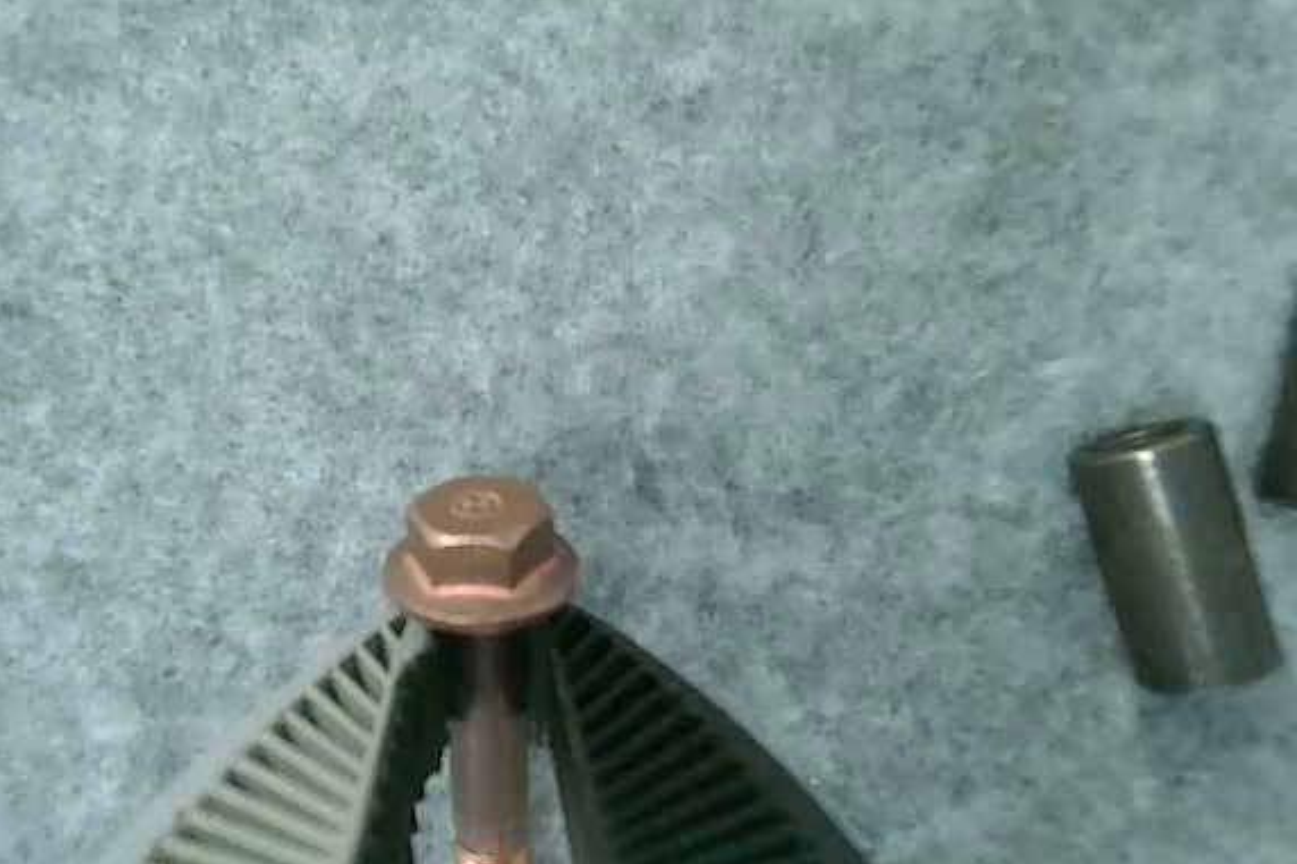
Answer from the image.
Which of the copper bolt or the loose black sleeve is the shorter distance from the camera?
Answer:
the copper bolt
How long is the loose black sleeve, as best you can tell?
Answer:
approx. 0.036 m
